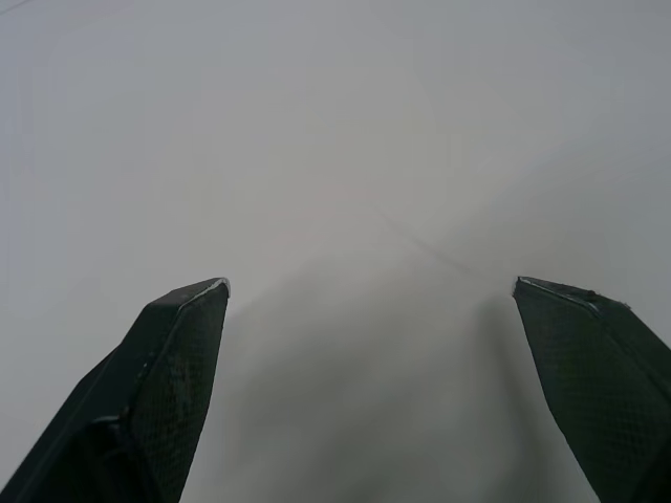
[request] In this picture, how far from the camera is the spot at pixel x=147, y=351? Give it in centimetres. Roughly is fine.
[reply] Around 6 centimetres.
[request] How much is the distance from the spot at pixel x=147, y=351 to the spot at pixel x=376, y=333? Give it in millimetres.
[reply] I'd say 74 millimetres.
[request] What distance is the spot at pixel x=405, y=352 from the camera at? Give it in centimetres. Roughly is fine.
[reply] About 12 centimetres from the camera.
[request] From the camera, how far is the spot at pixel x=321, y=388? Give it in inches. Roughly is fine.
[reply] Estimated at 4 inches.
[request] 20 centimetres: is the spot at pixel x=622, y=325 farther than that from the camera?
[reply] No
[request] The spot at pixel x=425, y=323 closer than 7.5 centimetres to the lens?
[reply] No
